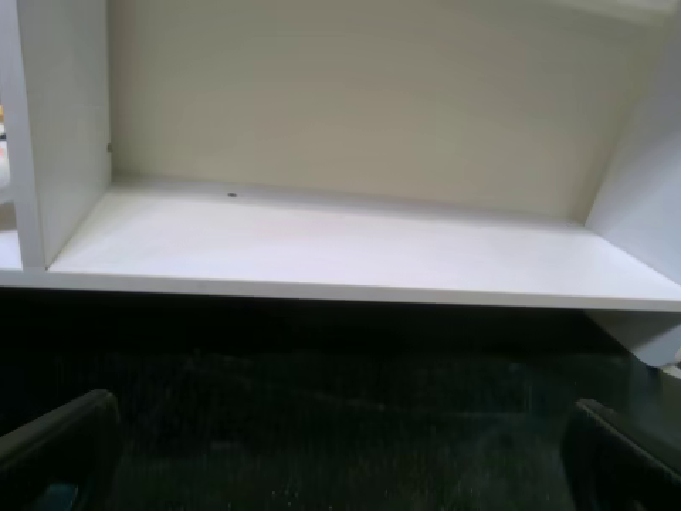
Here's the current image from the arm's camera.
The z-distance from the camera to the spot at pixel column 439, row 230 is 466 millimetres.
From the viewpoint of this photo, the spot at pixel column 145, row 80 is 437 millimetres away.
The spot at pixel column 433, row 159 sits 525 millimetres from the camera.
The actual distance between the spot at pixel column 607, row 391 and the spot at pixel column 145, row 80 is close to 515 millimetres.
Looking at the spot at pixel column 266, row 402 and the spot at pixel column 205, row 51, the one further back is the spot at pixel column 205, row 51.
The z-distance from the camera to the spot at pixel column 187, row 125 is 463 millimetres.
